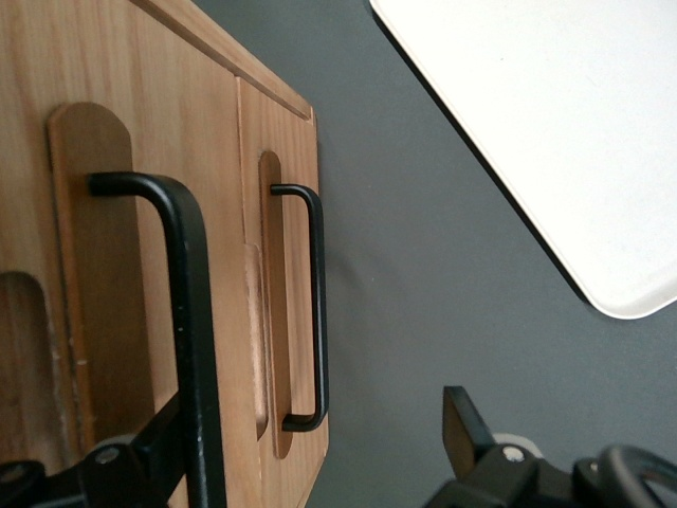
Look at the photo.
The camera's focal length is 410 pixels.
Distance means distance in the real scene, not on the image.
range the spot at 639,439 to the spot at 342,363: 10.9 inches.
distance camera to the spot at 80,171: 4.7 inches.
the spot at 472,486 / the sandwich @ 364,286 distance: No sandwich in view.
